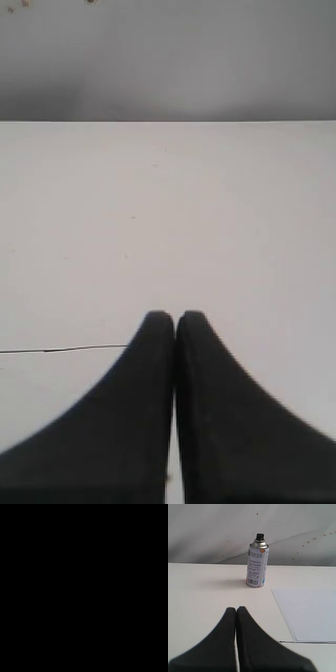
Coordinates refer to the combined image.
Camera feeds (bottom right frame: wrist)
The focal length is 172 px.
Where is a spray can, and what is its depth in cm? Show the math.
Position in the image: (256, 567)
Opposite edges: (254, 587), (260, 533)
Apparent size = sqrt((260 - 254)**2 + (587 - 533)**2) = 54 px
Real size ~ 16.6 cm
Depth = focal length * real size / apparent size = 172 * 16.6 / 54 = 52.9 cm
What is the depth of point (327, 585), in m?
0.582
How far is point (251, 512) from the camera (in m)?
0.679
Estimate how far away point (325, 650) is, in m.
0.348
